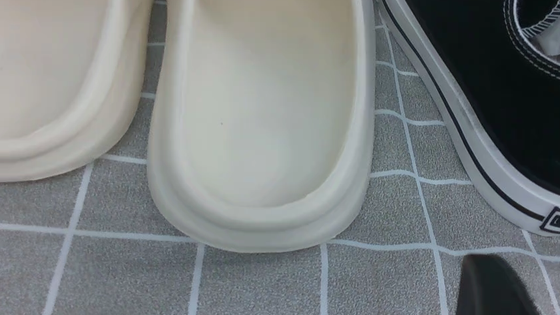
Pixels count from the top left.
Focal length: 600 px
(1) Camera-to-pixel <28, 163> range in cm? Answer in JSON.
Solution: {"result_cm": 23.1}
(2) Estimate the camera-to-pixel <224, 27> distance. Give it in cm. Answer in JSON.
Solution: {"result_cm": 29.9}
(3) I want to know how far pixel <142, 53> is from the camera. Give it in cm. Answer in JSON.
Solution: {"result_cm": 29.0}
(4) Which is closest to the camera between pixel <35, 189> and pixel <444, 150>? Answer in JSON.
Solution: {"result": "pixel <35, 189>"}
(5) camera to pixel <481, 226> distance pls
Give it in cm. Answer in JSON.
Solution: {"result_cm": 25.8}
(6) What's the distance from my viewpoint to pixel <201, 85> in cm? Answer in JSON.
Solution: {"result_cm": 26.5}
